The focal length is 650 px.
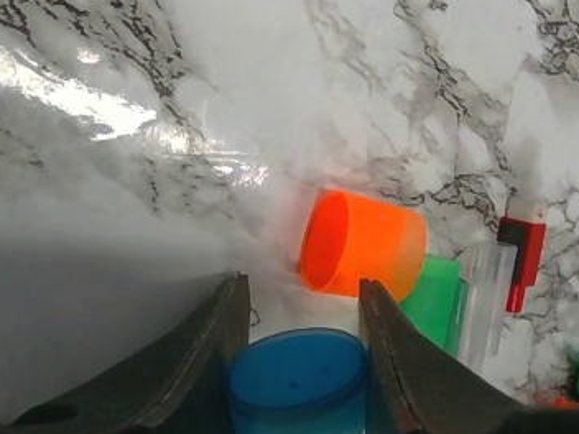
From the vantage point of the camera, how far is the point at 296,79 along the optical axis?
15.2cm

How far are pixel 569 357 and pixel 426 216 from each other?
14.4 centimetres

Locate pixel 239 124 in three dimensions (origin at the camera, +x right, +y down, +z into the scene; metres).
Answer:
(-0.011, -0.021, 0.144)

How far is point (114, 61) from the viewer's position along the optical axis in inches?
4.86

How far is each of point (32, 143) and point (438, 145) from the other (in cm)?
11.9

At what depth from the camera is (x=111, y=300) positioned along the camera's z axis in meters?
0.133

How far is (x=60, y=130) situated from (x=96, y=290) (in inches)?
1.27

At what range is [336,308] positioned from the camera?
0.178 meters

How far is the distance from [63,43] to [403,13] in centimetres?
9.3

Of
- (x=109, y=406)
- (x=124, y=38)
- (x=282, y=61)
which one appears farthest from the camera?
(x=282, y=61)

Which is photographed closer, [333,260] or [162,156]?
[162,156]

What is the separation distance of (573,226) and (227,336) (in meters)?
0.197

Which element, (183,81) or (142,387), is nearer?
(142,387)

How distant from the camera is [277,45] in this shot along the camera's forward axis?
0.482 ft

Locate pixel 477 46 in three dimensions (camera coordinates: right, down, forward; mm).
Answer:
(59, -53, 196)

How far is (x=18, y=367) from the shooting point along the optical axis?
124mm

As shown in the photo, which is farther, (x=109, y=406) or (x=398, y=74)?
(x=398, y=74)

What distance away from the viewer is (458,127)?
0.649ft

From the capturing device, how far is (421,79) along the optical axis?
18.2 cm

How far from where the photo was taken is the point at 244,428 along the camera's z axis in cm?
12.0

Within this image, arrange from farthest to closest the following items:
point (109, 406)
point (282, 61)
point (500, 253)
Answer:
point (500, 253) > point (282, 61) > point (109, 406)

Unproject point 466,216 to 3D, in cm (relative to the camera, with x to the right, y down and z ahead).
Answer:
(5.9, 0.0, 21.1)
